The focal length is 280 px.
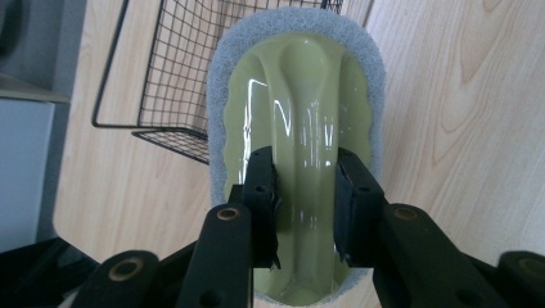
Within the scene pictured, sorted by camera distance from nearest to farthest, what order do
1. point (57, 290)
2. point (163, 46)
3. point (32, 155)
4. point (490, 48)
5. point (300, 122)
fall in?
point (300, 122) < point (490, 48) < point (163, 46) < point (57, 290) < point (32, 155)

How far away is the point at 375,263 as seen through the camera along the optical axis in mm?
78

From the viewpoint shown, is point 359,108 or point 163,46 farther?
point 163,46

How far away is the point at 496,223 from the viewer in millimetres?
229

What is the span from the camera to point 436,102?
23.9cm

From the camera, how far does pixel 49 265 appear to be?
3.670ft

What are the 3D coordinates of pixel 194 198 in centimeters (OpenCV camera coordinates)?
(-9.6, 5.4, 34.2)

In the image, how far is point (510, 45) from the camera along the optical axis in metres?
0.218

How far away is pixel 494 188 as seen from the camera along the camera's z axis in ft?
0.747

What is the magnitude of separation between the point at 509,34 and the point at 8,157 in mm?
1508

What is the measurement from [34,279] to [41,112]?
0.655m

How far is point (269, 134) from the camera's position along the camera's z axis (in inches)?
3.91

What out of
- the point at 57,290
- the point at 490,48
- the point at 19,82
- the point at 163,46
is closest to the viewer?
the point at 490,48

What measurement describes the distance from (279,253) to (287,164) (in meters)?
0.029

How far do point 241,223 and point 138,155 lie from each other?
1.146ft

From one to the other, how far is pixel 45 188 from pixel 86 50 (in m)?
1.170

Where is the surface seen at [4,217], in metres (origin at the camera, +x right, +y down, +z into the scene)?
(-1.117, 0.264, 1.155)

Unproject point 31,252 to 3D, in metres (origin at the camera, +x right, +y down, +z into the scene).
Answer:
(-0.972, 0.395, 1.116)

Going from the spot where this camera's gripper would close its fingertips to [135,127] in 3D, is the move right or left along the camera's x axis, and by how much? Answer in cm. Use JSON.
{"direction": "left", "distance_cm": 13.6}

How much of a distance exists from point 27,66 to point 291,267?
1.729 meters

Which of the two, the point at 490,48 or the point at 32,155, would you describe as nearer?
the point at 490,48

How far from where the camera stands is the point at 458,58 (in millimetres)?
231

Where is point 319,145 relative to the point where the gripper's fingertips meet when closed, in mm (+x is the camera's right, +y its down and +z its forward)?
(5, -10, -24)

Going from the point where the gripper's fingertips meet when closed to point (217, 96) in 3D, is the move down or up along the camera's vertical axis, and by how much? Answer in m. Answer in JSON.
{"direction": "up", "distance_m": 0.033}

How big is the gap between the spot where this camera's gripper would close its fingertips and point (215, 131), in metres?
0.044

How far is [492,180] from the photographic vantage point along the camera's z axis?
0.228m

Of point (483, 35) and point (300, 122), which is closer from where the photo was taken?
point (300, 122)
